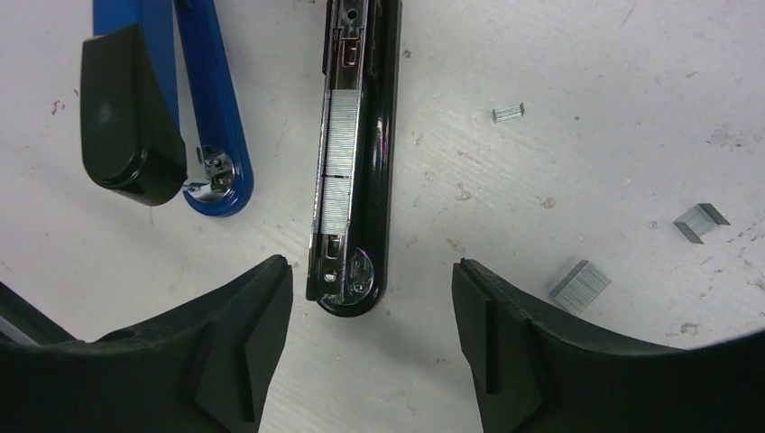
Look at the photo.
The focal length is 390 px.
distance gripper fingertips→the ribbed silver block at (585,281)?
Answer:
0.092 m
